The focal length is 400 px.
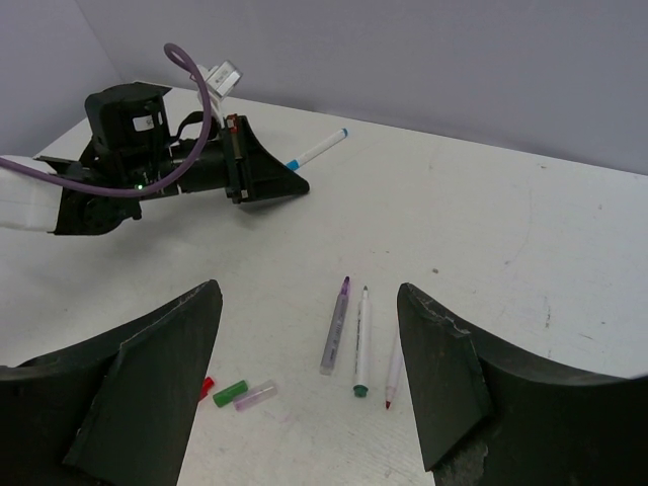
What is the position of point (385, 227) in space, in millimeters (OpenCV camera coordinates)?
(71, -25, 464)

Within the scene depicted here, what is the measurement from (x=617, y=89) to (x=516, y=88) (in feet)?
0.32

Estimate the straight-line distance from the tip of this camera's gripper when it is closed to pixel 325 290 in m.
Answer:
0.27

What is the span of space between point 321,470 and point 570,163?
1.463ft

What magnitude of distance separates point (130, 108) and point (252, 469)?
13.54 inches

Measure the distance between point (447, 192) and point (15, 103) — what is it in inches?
29.02

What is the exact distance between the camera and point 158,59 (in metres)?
0.74

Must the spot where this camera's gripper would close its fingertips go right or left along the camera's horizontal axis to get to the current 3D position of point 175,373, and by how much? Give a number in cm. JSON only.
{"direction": "left", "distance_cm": 3.4}

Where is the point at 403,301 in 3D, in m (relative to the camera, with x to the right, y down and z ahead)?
(0.028, 0.019, 0.143)

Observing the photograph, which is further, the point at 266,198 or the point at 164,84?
the point at 164,84

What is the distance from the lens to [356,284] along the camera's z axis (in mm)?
421

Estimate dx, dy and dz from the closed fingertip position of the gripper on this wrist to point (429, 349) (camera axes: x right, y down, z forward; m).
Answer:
(0.035, 0.011, -0.042)

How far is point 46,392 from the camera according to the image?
0.06 m

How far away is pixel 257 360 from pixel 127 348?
31.2 cm

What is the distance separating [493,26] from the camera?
42.4 centimetres

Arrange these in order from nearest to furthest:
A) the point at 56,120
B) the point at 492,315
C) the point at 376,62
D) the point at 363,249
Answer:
the point at 492,315, the point at 363,249, the point at 376,62, the point at 56,120

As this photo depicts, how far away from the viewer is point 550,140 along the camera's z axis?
19.22 inches

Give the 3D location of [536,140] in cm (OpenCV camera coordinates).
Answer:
(26.8, -13.7, 49.7)

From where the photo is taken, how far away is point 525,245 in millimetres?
417

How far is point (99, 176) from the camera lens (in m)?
0.40

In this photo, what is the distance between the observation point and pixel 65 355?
0.263ft

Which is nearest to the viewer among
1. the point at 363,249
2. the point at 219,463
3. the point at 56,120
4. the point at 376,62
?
the point at 219,463

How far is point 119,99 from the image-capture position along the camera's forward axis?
371 mm

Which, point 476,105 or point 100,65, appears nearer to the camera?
point 476,105

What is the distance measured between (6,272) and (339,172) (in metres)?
0.46

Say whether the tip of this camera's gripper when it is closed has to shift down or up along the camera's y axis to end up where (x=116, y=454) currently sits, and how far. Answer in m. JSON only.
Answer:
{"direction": "down", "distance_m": 0.024}

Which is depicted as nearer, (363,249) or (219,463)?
(219,463)
